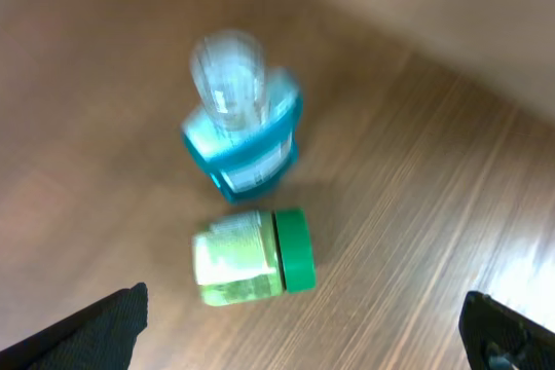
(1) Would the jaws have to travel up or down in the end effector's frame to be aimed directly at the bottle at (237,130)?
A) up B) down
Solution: A) up
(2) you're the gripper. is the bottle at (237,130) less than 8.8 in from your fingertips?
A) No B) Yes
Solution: B) Yes
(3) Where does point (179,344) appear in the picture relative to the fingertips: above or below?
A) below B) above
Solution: A) below
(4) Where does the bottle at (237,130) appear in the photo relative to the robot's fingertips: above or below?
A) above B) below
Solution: A) above
